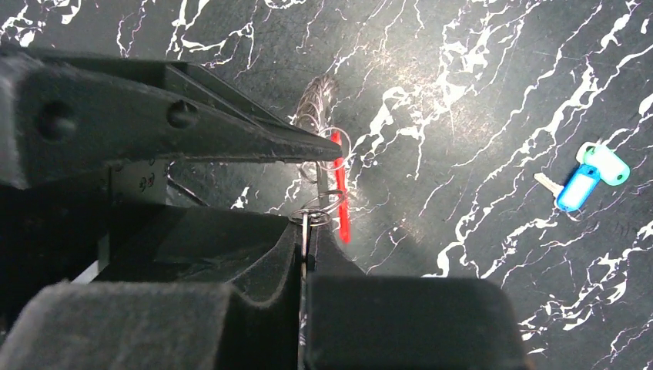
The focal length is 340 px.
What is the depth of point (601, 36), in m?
0.284
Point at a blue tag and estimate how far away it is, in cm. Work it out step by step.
Pixel: (586, 177)
Edge pixels: (563, 210), (594, 166)
Span in pixels = sqrt((594 - 563)**2 + (210 - 166)**2) = 54 px
Actual span ~ 4.8 cm
Distance = focal length * actual span / span in pixels = 340 * 4.8 / 54 = 30.2 cm
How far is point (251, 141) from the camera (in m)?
0.116
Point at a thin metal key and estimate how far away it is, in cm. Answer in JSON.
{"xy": [554, 188], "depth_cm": 32.1}
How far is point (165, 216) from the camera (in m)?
0.152
